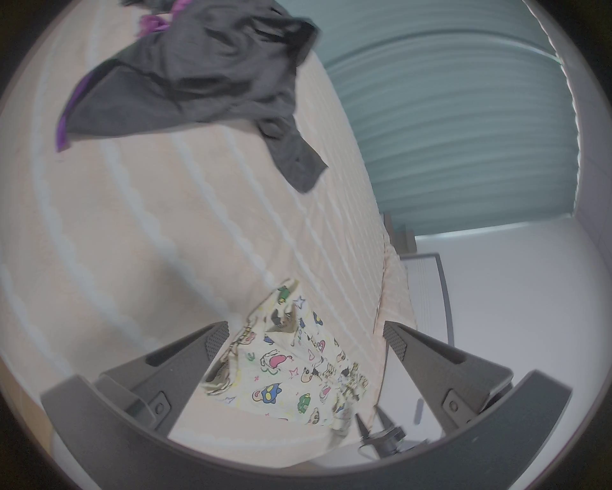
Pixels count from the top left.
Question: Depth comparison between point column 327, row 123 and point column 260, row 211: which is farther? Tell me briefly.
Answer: Point column 327, row 123, by depth.

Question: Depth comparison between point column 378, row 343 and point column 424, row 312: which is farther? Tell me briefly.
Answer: Point column 424, row 312, by depth.

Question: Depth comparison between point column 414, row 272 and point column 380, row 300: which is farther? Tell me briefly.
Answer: Point column 414, row 272, by depth.

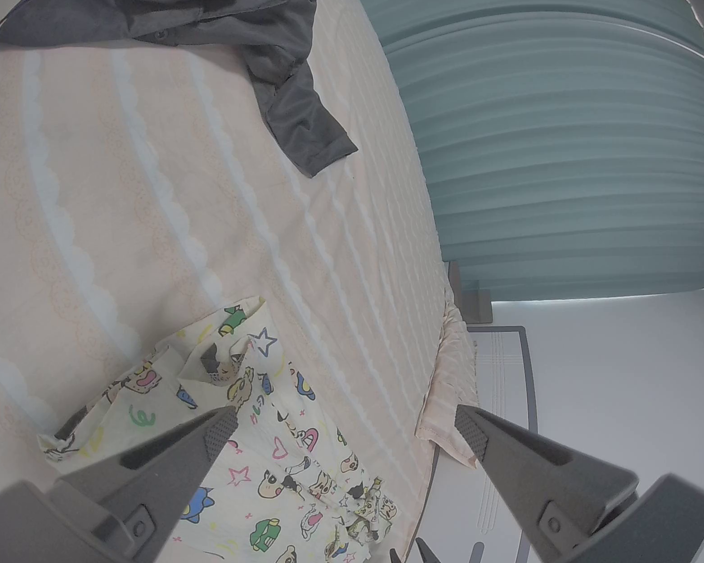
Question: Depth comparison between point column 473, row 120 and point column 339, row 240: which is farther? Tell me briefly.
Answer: Point column 473, row 120, by depth.

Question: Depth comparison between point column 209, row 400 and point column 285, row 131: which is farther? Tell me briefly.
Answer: Point column 285, row 131, by depth.

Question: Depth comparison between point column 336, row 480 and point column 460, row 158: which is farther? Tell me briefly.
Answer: Point column 460, row 158, by depth.

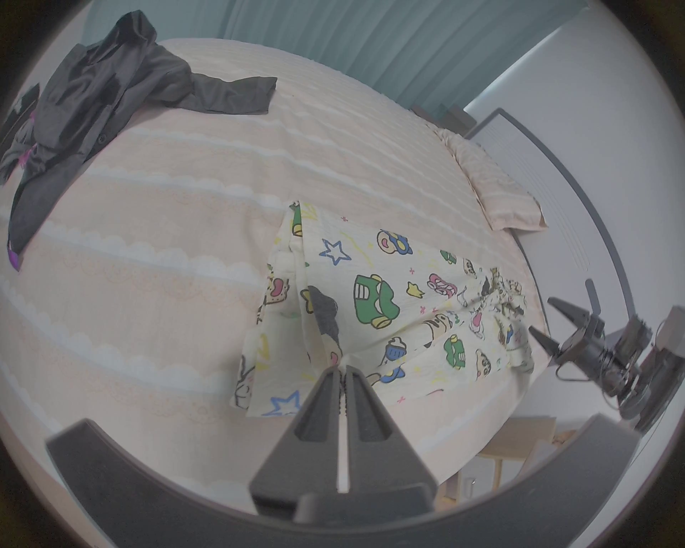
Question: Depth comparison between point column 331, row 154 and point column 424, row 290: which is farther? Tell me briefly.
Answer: Point column 331, row 154, by depth.

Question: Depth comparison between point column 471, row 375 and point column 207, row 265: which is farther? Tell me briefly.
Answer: Point column 471, row 375, by depth.

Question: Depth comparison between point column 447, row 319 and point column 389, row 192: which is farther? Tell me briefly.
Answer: Point column 389, row 192, by depth.

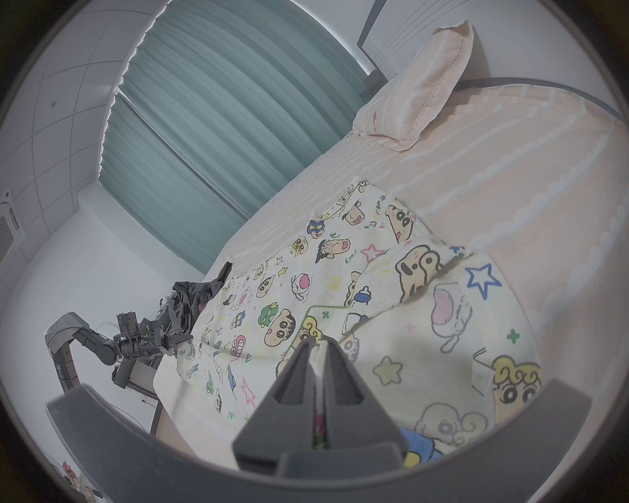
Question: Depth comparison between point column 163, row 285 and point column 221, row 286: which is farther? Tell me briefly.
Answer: Point column 163, row 285, by depth.

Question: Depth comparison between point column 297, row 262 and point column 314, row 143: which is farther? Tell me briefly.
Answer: Point column 314, row 143, by depth.

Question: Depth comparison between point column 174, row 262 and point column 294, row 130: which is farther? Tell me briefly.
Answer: Point column 174, row 262, by depth.

